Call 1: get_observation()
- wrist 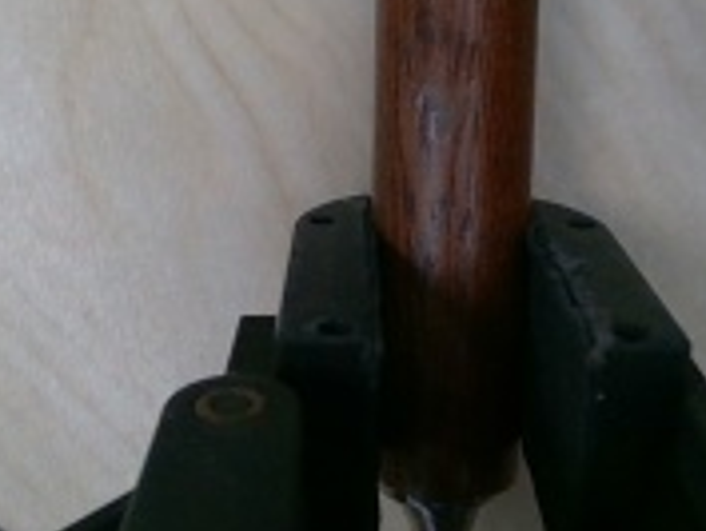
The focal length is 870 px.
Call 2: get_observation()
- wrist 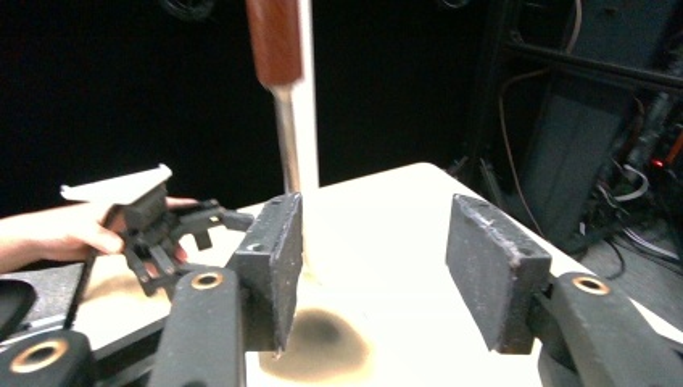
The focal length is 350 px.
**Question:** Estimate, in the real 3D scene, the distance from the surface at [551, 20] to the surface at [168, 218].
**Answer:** Approximately 1269 mm

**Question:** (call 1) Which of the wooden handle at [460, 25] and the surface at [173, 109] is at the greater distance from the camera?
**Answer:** The surface at [173, 109]

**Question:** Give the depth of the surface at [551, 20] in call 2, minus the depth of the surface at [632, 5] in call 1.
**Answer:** 1001 mm

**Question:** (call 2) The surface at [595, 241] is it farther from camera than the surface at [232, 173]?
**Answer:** Yes

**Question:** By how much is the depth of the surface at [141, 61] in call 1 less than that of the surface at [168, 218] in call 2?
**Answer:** 265 mm

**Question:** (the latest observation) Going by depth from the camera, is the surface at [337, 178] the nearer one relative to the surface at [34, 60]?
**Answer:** No

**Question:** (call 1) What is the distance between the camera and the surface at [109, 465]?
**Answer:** Approximately 119 mm

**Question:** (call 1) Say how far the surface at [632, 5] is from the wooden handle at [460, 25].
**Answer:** Approximately 43 mm

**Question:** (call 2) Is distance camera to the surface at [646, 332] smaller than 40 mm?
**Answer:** No

